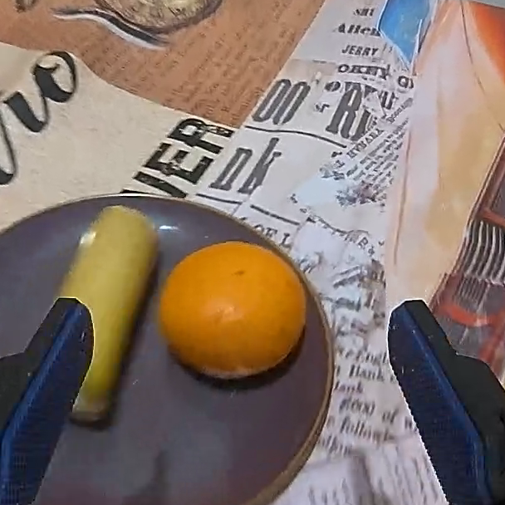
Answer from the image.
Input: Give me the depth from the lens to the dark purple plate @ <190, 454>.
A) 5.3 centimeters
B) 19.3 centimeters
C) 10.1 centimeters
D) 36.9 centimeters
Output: B
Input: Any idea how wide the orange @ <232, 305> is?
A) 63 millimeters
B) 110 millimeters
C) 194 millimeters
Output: A
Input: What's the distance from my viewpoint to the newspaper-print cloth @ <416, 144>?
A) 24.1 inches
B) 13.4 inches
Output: B
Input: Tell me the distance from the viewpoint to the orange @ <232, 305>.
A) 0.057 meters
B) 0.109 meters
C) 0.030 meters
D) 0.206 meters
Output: D
